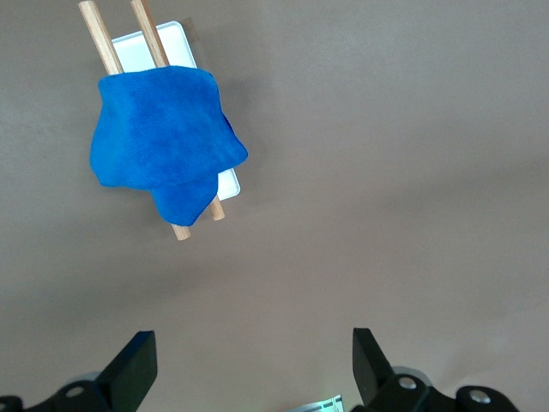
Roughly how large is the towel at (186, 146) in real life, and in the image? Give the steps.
True span ≈ 18.3 cm
Endpoints: (94, 135), (247, 154)
Span in the image = √((247 - 94)² + (154 - 135)²) = 154 px
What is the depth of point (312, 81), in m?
0.469
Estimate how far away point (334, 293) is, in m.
0.559
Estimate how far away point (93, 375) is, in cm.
52.4
